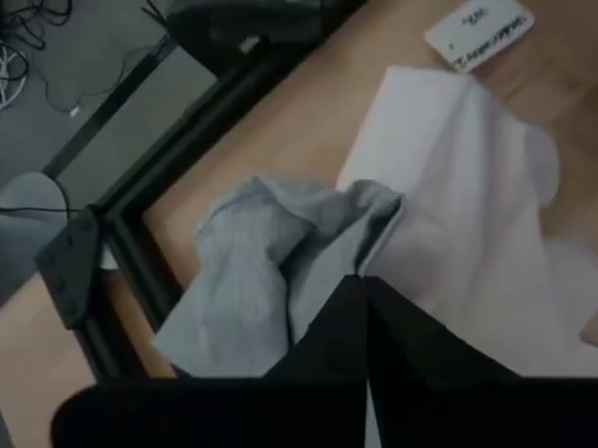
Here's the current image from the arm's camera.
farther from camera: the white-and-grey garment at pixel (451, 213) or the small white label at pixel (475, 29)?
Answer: The small white label, by depth.
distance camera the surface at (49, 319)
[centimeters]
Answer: The depth is 29.1 centimeters.
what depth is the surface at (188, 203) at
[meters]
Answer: 0.285 meters, roughly.
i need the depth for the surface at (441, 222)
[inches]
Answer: The surface at (441, 222) sits about 6.9 inches away.
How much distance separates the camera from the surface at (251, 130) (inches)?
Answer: Looks like 10.7 inches.
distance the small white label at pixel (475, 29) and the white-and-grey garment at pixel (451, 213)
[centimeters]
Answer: About 11.7 centimeters, straight-line.
